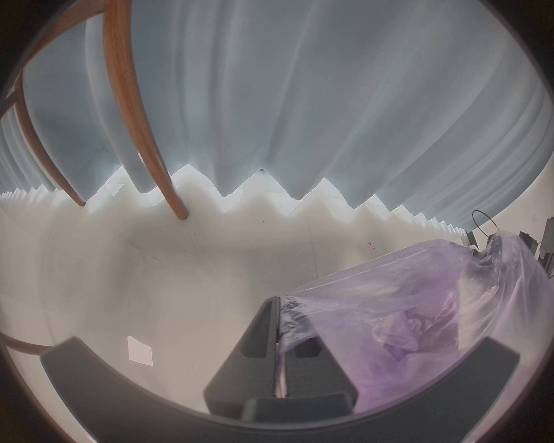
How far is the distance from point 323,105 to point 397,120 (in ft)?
0.639

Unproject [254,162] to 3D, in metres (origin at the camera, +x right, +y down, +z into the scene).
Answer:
(-0.053, -0.149, 0.352)

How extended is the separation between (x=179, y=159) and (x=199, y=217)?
0.549 feet

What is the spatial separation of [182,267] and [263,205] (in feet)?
0.845

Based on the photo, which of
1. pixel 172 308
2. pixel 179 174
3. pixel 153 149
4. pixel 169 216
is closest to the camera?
pixel 153 149

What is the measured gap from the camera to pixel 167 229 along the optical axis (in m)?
0.308

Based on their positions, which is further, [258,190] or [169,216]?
[258,190]

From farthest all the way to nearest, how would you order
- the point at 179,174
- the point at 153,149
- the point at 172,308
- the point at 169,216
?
the point at 179,174 → the point at 169,216 → the point at 172,308 → the point at 153,149

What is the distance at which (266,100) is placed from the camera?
0.223 m

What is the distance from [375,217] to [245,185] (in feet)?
1.647

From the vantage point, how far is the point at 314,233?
42.0 centimetres

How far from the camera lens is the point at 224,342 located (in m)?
0.235

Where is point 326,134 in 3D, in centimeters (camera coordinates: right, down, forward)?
(8.9, -15.6, 23.6)

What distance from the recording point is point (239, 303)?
27.9 centimetres

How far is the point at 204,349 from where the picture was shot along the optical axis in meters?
0.218

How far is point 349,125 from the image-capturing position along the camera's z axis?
0.209 m

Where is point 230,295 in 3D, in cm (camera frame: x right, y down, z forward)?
(-9.4, 15.0, 28.2)

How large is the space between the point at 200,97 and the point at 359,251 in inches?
21.69

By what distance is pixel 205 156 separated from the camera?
0.299m

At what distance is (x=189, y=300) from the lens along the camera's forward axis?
0.834 feet

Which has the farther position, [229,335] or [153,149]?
[229,335]

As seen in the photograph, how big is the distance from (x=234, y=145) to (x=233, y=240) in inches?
8.11

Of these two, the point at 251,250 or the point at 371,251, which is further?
the point at 371,251
